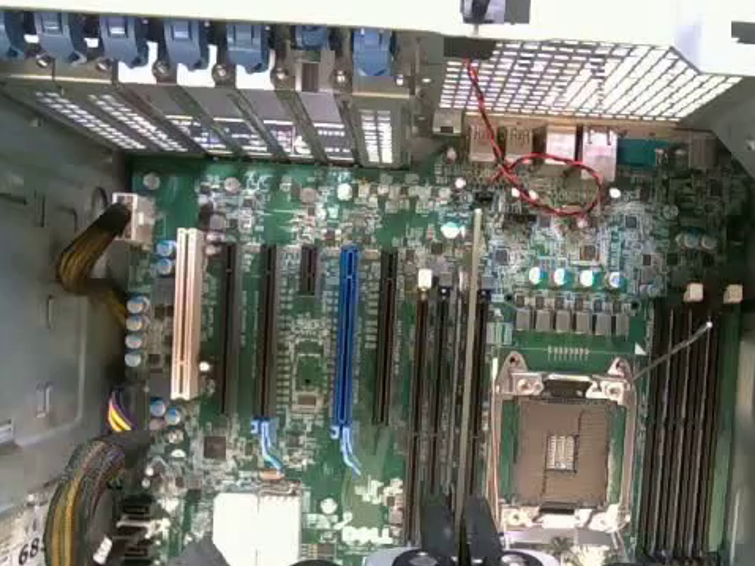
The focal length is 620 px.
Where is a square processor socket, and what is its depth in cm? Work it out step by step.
Position in the image: (563, 470)
Edge pixels: (559, 508), (565, 402)
Size in pixels = √((565 − 559)² + (508 − 402)²) = 106 px
Actual size ≈ 5.6 cm
Distance from the camera = focal length × actual size / size in pixels = 620 × 5.6 / 106 = 32.8 cm
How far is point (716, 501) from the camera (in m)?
0.330
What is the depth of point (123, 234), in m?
0.295
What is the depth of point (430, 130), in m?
0.305
